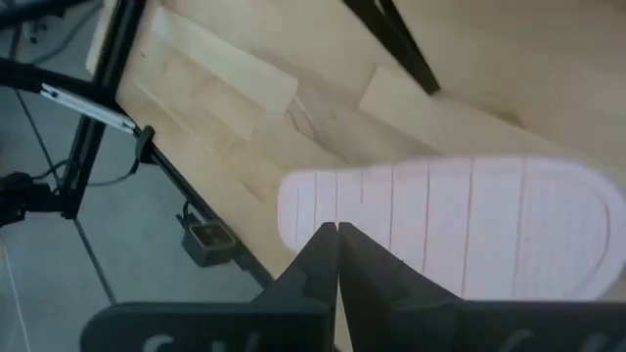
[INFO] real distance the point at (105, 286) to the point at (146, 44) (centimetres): 245.7
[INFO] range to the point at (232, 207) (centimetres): 39.6
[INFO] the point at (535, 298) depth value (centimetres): 15.8
